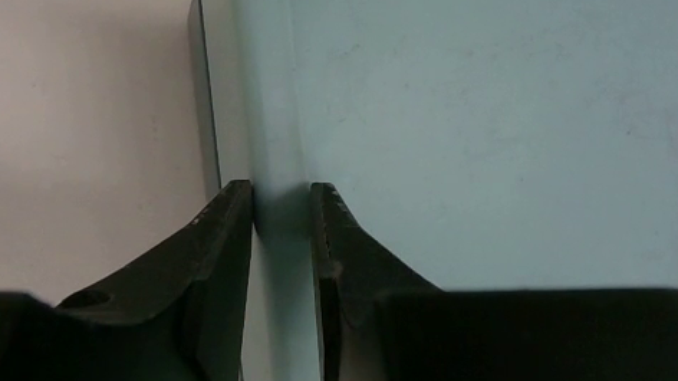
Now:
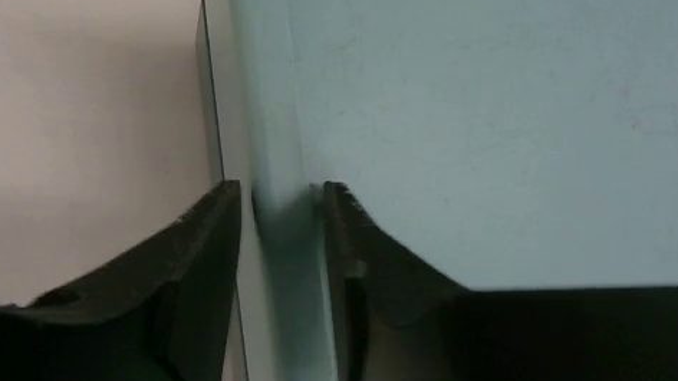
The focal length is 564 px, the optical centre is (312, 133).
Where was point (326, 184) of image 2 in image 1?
moved
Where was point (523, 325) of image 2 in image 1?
on the gripper
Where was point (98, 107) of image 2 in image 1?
[87, 61]
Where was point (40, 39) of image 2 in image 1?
out of view
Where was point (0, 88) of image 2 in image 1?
out of view
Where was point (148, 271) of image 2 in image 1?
on the gripper
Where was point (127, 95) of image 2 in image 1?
[117, 51]
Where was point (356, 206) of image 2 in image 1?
on the gripper
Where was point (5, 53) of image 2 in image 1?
out of view
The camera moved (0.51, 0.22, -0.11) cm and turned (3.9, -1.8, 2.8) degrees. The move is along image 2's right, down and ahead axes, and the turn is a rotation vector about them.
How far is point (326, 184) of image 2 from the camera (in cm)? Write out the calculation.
Same point in image 1: it moved, so can't triangulate
Depth by eye ~ 14.0 cm
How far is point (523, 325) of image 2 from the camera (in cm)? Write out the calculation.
Same point in image 1: it moves with the camera, so can't triangulate
Depth by eye ~ 3.2 cm
